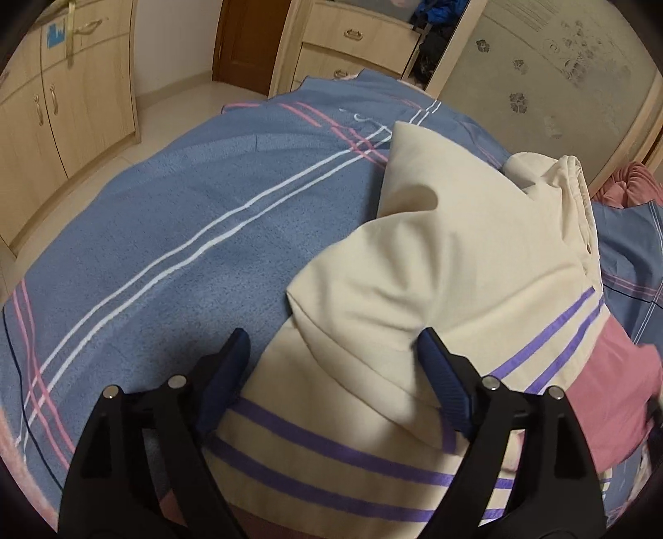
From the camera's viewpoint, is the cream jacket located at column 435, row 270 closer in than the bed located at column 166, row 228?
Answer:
Yes
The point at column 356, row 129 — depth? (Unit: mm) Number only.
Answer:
245
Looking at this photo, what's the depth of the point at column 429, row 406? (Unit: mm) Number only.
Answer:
97
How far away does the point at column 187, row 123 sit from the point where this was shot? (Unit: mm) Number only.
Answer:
1050
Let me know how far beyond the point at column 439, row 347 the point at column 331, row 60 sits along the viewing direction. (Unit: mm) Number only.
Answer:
687
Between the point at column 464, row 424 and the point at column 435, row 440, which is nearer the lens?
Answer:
point at column 464, row 424
